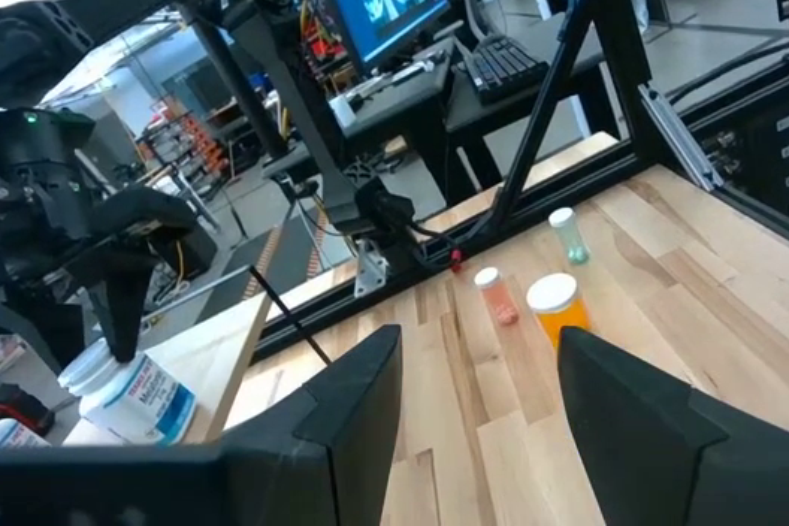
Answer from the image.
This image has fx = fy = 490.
Prompt: After mirroring the image left-to-right, would the small white-capped medicine bottle @ 136,405 sit to the right or left of the white cap @ 550,295?
Response: Right.

Prompt: If you number the objects in this photo along a horizontal line so that the white cap @ 550,295 gets a smaller number than the small white-capped medicine bottle @ 136,405, do you start counting from the left or right?
Response: Right.

Prompt: Reading the picture downward from its upper edge, which comes last, the white cap @ 550,295 or the small white-capped medicine bottle @ 136,405?
Response: The small white-capped medicine bottle.

Prompt: Rotate this image 180 degrees: would the white cap @ 550,295 then appear lower than the small white-capped medicine bottle @ 136,405?
Response: Yes.

